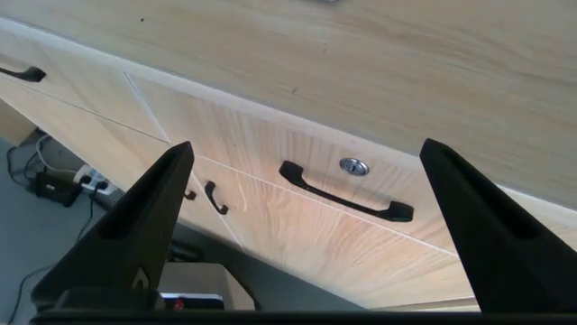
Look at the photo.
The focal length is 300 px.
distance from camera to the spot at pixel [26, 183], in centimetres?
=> Approx. 109.8 centimetres.
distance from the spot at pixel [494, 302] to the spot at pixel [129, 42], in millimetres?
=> Approx. 319 millimetres.
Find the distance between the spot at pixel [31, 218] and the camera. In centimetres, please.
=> Approx. 104.1 centimetres.
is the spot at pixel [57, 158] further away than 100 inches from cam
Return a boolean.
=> False
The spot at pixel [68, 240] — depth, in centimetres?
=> Approx. 101.9 centimetres.
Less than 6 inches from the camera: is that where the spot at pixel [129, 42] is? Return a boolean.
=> False
